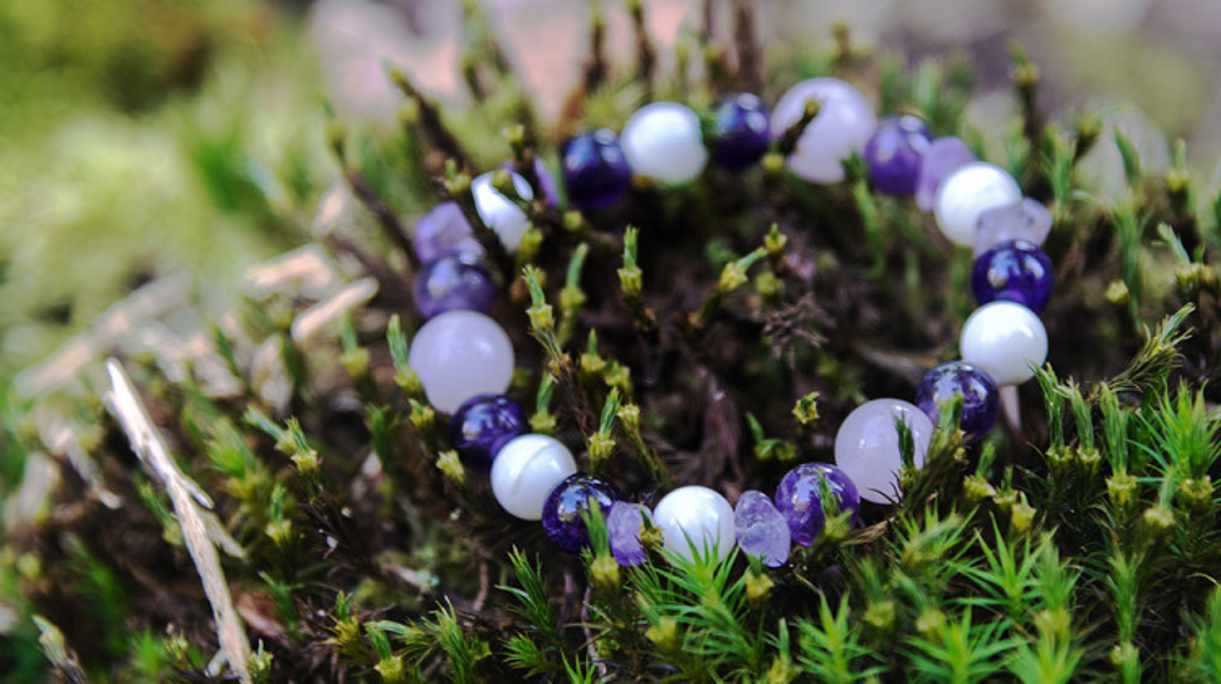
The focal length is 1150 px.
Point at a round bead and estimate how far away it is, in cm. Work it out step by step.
Location: (879, 447)
Edges: (857, 489), (904, 401)
Size in the image = √((904 - 857)² + (489 - 401)²) = 100 px
True size ≈ 1.0 cm
Depth = focal length × true size / size in the image = 1150 × 1.0 / 100 = 11.5 cm
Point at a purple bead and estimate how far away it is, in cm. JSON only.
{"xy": [811, 499], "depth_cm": 11.2}
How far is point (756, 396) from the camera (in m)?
0.132
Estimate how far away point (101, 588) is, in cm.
13.5
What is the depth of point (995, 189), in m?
0.134
